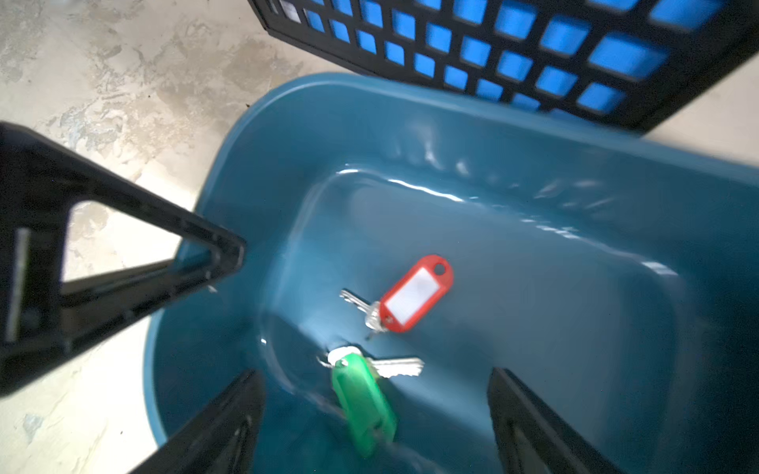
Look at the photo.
How should the jaws travel relative to themselves to get to the green plastic tag at [372, 422]?
A) left: 0.2 cm / up: 6.5 cm / forward: 2.7 cm B) left: 0.2 cm / down: 6.5 cm / forward: 2.7 cm
Answer: B
How far apart sideways are the gripper tips and the red plastic tag at [425, 283], and in what direction?
A) right: 2.9 cm B) left: 2.9 cm
Answer: A
